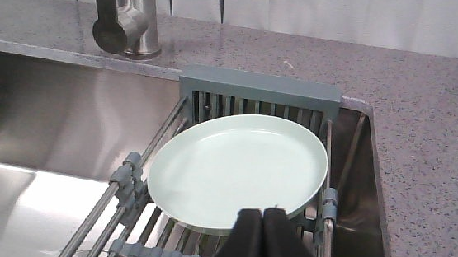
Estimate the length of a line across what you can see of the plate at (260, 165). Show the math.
Physical size: about 17.9 cm
Edge pixels: (151, 194), (324, 149)
Size in the image = sqrt((324 - 151)^2 + (194 - 149)^2) = 179 px
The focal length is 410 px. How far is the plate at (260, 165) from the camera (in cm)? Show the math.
Distance = focal length * physical size / size in the image = 410 * 17.9 / 179 = 41.0 cm
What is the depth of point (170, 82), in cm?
50.7
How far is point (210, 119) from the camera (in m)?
0.515
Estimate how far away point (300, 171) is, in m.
0.424
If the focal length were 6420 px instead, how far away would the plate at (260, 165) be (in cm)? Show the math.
Distance = focal length * physical size / size in the image = 6420 * 17.9 / 179 = 642.0 cm
